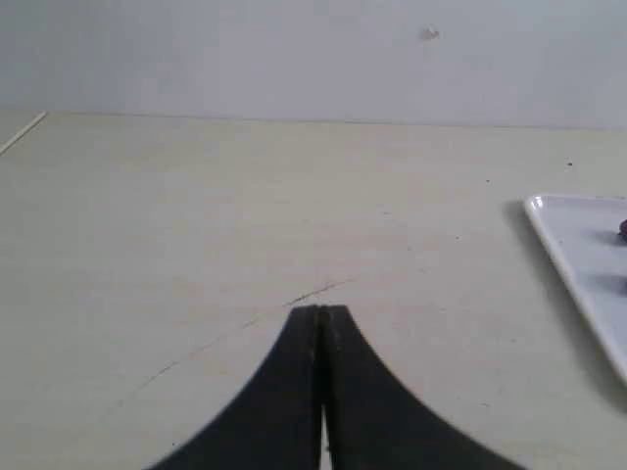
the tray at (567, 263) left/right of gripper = right
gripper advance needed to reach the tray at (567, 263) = 28 centimeters
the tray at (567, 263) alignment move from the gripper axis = right by 22 centimeters, then down by 12 centimeters
